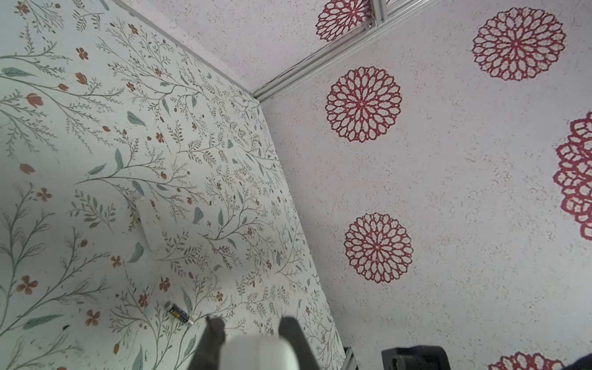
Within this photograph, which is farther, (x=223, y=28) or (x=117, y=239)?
(x=223, y=28)

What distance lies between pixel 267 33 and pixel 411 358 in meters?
0.726

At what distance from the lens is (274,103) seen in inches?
37.83

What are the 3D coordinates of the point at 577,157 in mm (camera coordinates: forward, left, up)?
(736, -600, 60)

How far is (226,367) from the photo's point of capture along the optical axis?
0.221ft

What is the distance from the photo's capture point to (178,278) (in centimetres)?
36.9

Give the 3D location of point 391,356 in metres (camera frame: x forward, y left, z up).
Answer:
(0.219, -0.061, -0.107)

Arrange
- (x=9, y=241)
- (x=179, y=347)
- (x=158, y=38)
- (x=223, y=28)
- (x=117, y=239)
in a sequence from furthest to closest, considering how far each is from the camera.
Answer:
(x=223, y=28), (x=158, y=38), (x=179, y=347), (x=117, y=239), (x=9, y=241)

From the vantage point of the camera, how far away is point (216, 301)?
42.1 centimetres

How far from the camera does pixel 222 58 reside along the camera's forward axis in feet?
2.470

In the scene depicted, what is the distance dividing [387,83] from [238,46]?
425 mm

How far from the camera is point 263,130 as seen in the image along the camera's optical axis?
86.0cm

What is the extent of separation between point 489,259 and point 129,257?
0.785 m

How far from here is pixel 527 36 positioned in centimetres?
77.1

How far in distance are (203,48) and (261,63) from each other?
0.654 ft

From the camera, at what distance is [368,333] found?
0.850 metres

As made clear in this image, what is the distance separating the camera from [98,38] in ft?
1.237

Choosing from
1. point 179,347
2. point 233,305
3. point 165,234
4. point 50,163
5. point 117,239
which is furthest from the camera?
point 233,305

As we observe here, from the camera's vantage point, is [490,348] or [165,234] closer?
[165,234]

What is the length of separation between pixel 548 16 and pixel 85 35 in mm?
969

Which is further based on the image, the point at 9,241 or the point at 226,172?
the point at 226,172

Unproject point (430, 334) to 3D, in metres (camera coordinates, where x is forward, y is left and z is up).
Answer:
(0.809, -0.318, -0.338)

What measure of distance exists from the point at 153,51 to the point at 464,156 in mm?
749
